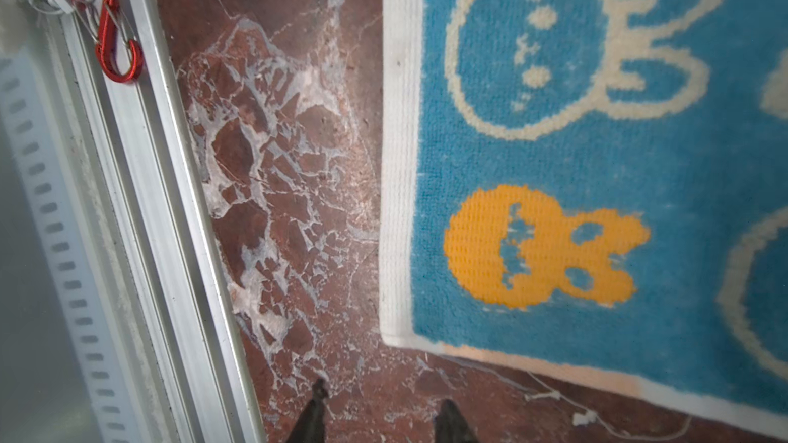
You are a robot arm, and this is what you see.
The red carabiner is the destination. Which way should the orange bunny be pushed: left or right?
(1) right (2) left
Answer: (2)
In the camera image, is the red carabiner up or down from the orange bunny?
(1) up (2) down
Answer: (1)
